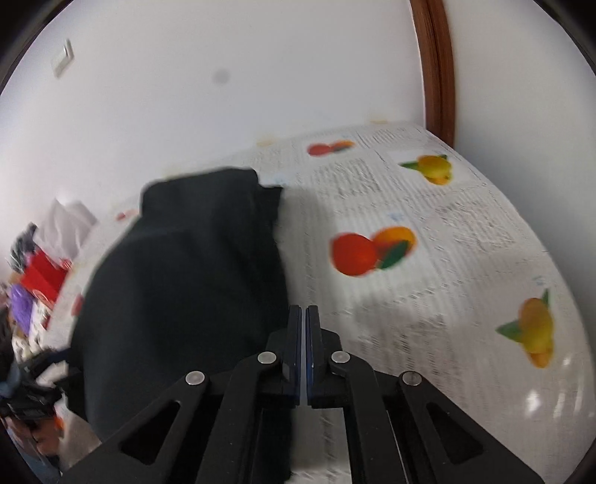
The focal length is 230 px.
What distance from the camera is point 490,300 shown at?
0.14 meters

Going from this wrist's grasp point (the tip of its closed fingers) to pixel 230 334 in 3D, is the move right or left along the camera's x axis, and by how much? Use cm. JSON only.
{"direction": "left", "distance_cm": 4.1}

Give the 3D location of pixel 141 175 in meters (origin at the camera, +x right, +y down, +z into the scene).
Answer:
(-0.418, -0.209, 0.459)

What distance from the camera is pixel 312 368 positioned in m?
0.07

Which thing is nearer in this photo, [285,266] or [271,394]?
[271,394]

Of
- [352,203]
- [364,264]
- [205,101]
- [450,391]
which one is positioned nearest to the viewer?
[450,391]

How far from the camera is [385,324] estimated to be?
0.513ft

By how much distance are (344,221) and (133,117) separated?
52.8 centimetres

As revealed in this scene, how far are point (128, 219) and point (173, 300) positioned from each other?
1.377ft

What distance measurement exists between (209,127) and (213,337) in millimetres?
463

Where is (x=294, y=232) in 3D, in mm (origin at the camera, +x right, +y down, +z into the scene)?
(-7, -25, 242)

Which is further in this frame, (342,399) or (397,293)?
(397,293)

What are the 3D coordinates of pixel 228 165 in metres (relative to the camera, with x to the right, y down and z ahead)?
(-0.144, -0.180, 0.411)

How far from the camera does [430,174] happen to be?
263mm

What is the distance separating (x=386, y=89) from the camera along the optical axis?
14.56 inches

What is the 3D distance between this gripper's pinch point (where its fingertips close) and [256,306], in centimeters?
2.9

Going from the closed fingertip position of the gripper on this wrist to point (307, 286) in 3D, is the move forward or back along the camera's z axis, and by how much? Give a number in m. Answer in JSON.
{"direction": "forward", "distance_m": 0.066}

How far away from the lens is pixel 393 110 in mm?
406

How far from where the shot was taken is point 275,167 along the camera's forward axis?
357 millimetres

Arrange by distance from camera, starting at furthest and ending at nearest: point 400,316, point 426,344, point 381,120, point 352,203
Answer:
point 381,120 → point 352,203 → point 400,316 → point 426,344

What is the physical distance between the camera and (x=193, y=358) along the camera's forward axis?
4.18 inches

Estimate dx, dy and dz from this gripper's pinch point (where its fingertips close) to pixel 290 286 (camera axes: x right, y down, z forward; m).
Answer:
(-0.011, -0.009, 0.070)

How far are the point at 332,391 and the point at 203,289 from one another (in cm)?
10.1

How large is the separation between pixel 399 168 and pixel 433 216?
107 millimetres

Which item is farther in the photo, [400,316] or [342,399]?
[400,316]

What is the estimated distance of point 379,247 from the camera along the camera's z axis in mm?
204

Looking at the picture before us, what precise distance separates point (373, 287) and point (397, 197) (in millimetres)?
126
